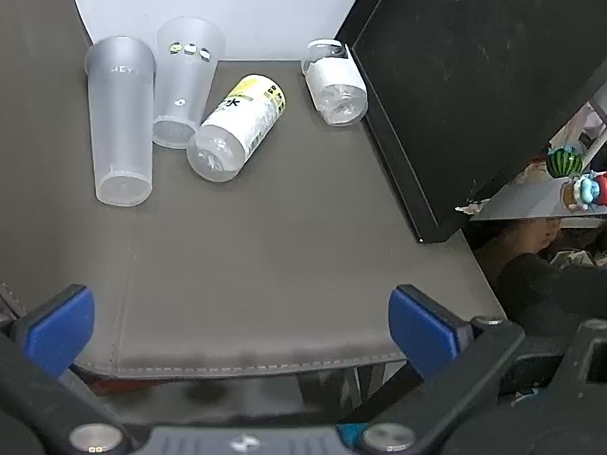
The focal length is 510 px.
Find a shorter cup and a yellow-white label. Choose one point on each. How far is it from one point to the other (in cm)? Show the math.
Shorter cup: pixel (185, 79), depth: about 54.9 cm
Yellow-white label: pixel (243, 127), depth: about 51.6 cm
Offset across the image: about 8.4 cm
Depth offset = 54.9 - 51.6 = 3.3 cm
Straight-line distance = sqrt(offset across the image^2 + depth offset^2) = sqrt(8.4^2 + 3.3^2) = 9.0 cm
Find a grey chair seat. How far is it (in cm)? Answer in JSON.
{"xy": [249, 261], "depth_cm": 46.5}
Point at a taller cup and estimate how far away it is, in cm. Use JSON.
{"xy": [121, 120], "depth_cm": 48.9}
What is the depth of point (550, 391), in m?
0.064
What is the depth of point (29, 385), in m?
0.071
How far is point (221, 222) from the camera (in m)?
0.491
